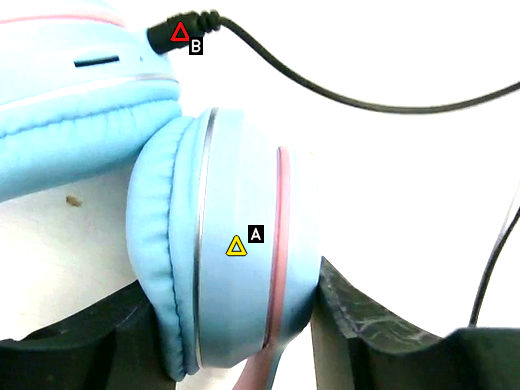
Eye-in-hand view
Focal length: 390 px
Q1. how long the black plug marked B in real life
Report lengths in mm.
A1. 21 millimeters

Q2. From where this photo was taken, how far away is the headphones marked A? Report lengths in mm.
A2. 100 millimeters

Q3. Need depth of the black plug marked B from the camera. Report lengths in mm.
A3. 107 millimeters

